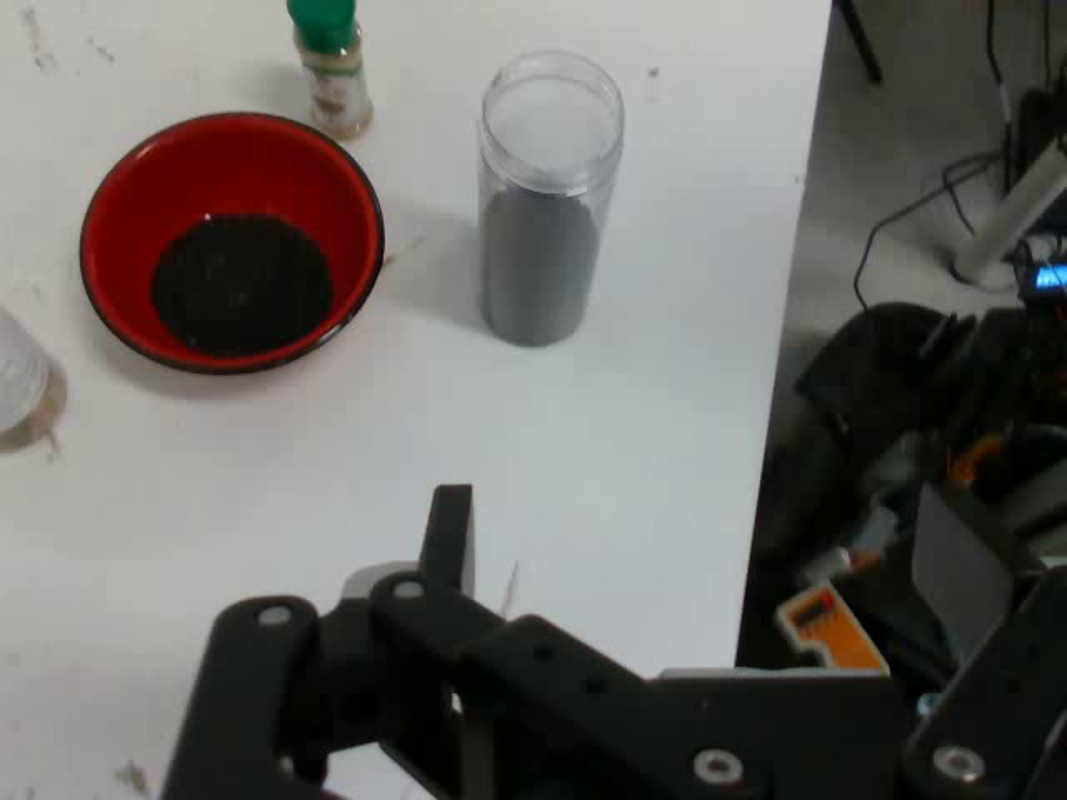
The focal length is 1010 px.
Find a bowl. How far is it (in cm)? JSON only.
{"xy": [347, 192], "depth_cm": 55.7}
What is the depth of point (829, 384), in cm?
120.5
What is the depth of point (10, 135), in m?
0.613
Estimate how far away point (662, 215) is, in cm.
63.0
